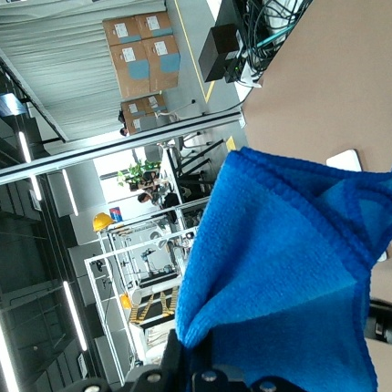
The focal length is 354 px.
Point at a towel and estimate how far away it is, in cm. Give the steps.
Location: (285, 292)
Edges: (196, 235), (371, 276)
Apparent span = sqrt((371 - 196)^2 + (276 - 235)^2) = 180 px
True span ≈ 7.8 cm
Distance = focal length * true span / apparent span = 354 * 7.8 / 180 = 15.3 cm
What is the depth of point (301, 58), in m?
0.82
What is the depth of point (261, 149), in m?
1.24
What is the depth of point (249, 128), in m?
1.29
